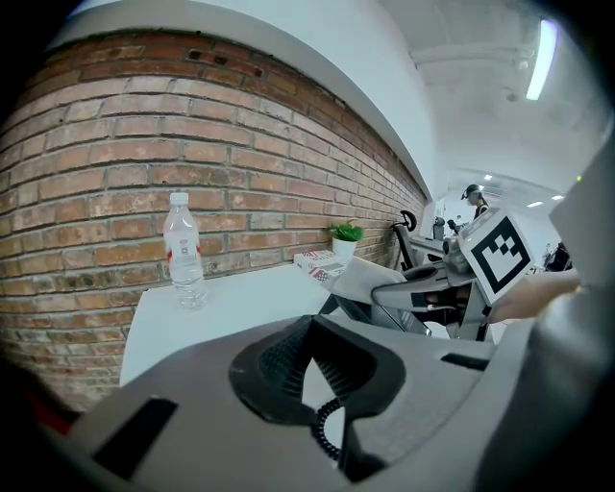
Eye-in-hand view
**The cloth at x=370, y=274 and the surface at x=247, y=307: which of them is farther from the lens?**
The surface at x=247, y=307.

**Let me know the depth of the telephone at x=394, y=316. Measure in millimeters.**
212 millimeters.

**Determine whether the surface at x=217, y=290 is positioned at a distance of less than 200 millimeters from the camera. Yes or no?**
No.

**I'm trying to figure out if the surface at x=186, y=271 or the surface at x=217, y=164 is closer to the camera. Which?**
The surface at x=186, y=271.

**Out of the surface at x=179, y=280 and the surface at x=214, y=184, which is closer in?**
The surface at x=179, y=280.

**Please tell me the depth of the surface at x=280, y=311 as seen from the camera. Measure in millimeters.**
292 millimeters.

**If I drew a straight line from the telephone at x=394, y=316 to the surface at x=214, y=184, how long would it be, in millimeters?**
483 millimeters.

